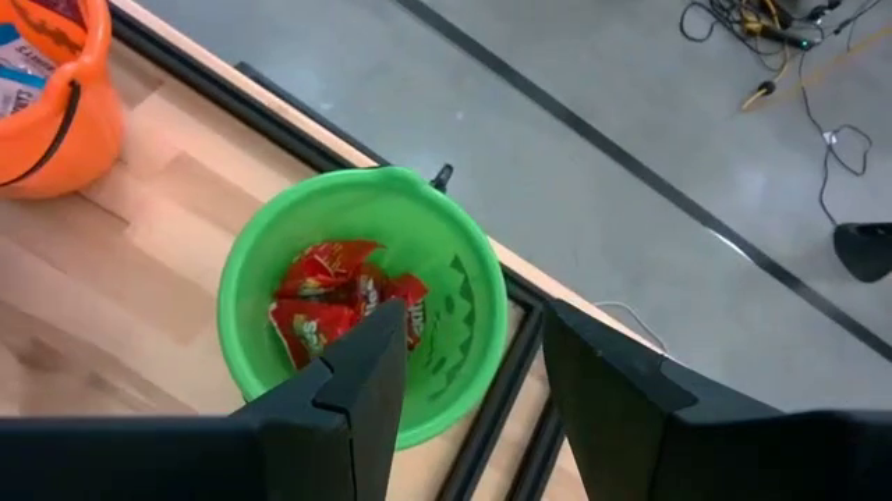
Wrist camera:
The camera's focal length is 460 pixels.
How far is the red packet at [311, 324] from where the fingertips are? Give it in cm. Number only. 23.3
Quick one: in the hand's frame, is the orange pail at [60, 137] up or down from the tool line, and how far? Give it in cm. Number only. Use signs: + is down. -2.3
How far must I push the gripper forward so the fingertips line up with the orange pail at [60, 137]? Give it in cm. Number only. 17.2
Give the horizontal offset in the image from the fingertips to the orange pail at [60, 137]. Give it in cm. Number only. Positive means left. 23.4
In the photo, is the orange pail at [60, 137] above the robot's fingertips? yes
